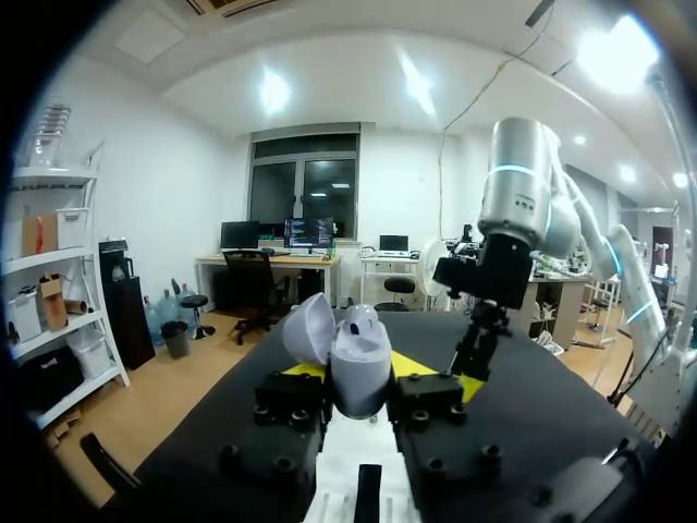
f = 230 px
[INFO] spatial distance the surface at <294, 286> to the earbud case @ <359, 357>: 2451mm
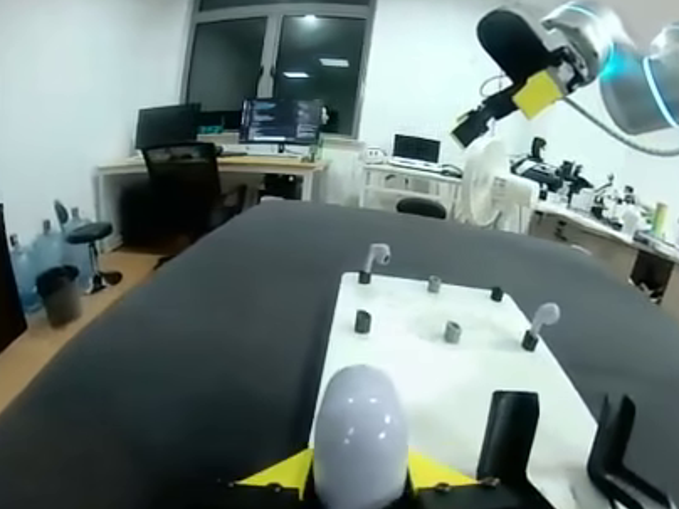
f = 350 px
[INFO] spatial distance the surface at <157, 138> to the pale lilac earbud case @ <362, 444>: 2922mm
